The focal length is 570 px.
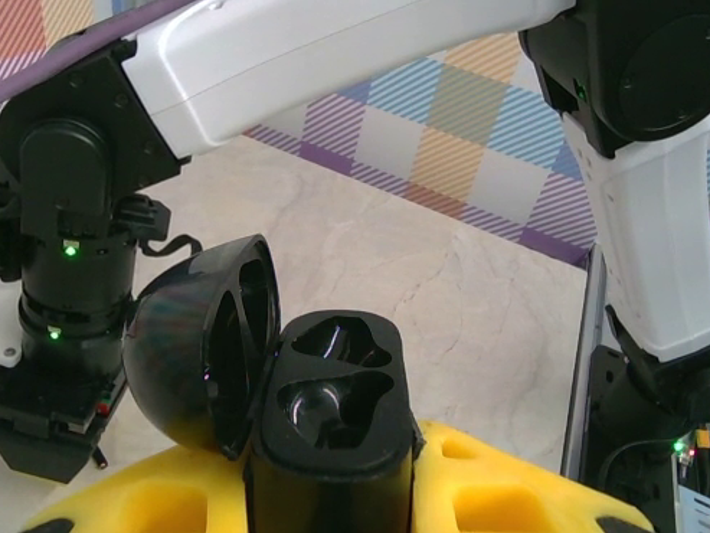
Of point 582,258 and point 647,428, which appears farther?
point 582,258

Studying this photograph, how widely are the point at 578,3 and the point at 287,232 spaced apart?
454mm

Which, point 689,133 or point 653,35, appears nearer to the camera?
point 653,35

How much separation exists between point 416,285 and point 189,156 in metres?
0.401

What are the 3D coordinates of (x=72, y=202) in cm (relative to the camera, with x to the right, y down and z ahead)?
(-11.8, -2.7, 22.9)

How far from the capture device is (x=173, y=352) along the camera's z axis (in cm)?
6.8

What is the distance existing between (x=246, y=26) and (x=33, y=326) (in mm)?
195

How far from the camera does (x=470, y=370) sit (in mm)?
531

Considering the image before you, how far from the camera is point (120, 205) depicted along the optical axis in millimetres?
275

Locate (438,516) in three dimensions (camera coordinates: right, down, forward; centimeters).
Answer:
(0.9, 2.7, 6.4)

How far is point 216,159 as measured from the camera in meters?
0.738

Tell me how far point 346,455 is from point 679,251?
331 mm

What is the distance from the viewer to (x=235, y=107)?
0.763 feet

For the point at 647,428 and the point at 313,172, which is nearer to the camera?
the point at 647,428

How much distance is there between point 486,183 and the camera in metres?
0.781

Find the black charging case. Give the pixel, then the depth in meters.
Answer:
(323, 502), 0.062 meters

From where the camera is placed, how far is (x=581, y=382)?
549mm

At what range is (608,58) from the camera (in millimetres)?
228
